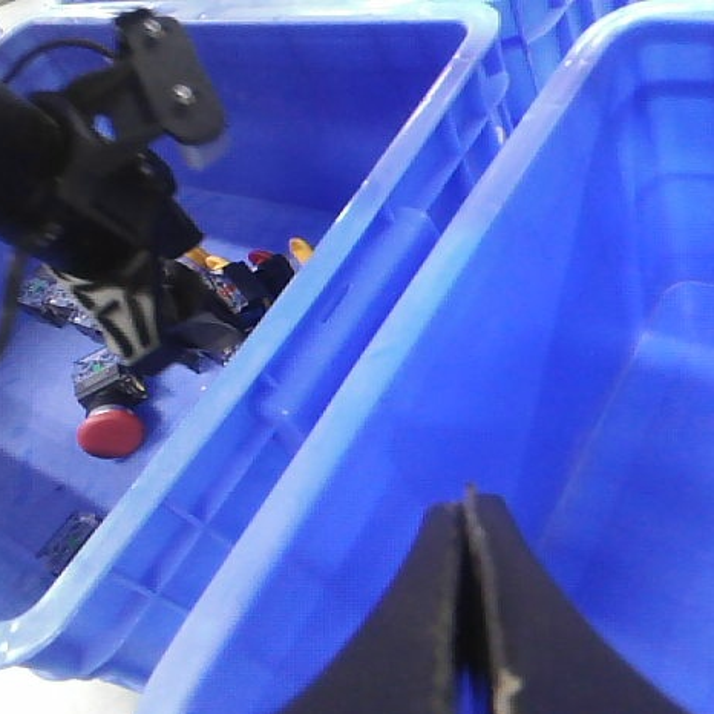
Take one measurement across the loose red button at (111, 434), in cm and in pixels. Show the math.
Actual size ≈ 3.2 cm
Edge pixels: (111, 405), (111, 458)
Size in pixels = 458 - 405 = 53 px
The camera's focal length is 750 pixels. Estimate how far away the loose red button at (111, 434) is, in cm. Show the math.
Depth = focal length · actual size / size in pixels = 750 · 3.2 / 53 = 45.3 cm
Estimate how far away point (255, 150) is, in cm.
51.6
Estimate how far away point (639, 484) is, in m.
0.344
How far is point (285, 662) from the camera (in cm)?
21.2
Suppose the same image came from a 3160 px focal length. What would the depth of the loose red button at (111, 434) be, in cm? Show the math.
Depth = focal length · actual size / size in pixels = 3160 · 3.2 / 53 = 190.8 cm
